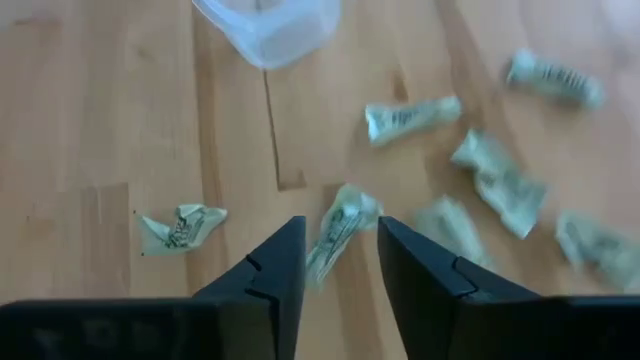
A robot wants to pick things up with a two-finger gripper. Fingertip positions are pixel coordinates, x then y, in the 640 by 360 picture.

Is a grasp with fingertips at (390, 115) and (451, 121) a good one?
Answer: No

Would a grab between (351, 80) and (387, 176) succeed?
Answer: No

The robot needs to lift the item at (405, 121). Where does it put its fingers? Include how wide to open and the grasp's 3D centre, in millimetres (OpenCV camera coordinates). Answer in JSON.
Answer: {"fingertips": [[346, 145], [467, 100]], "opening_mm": 79, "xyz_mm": [54, -34, 194]}

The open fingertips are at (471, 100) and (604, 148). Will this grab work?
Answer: No

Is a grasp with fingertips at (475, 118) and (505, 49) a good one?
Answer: No

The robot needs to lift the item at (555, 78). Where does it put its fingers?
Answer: [[541, 109], [559, 61]]

